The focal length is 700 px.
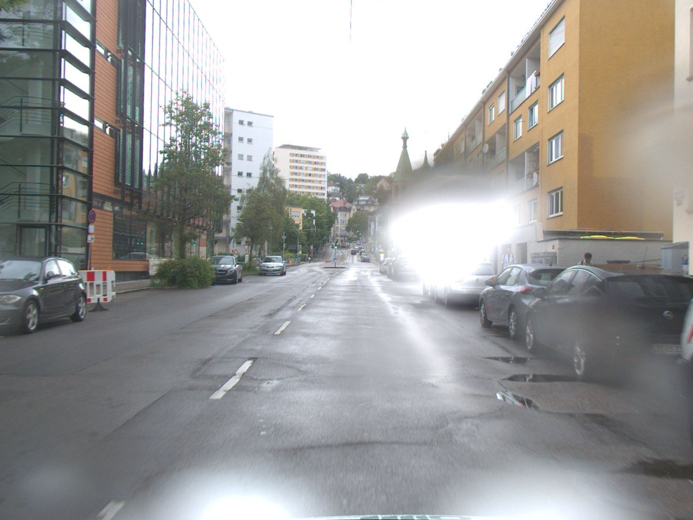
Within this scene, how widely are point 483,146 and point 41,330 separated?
160ft

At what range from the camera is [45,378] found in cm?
846

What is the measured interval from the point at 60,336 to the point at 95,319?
3.03 meters

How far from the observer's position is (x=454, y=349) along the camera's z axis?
37.4ft

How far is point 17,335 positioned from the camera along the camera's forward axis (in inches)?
487

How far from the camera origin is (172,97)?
109 feet

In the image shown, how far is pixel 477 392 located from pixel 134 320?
9.03 meters

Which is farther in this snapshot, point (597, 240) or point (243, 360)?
point (597, 240)

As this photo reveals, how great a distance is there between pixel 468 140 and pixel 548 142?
29.1m

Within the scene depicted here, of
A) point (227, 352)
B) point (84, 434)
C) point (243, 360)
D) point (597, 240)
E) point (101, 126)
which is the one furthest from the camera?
point (101, 126)

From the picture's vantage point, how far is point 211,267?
3283cm

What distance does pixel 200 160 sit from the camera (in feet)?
106

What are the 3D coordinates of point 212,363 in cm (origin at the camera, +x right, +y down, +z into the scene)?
(-181, 134, 960)

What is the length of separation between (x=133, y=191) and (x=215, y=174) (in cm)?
486

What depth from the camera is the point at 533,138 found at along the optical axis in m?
42.1

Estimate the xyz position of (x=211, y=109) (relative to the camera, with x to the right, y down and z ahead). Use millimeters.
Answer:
(-6247, -6648, 32738)

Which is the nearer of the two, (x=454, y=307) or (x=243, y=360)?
(x=243, y=360)

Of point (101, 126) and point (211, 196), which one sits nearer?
point (101, 126)

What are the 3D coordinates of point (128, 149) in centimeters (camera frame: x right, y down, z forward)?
(-1059, -512, 3452)

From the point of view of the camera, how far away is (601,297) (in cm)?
871

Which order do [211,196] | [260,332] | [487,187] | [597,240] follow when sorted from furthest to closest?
[487,187], [211,196], [597,240], [260,332]

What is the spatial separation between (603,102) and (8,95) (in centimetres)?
2631

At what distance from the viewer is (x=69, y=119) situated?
98.7ft
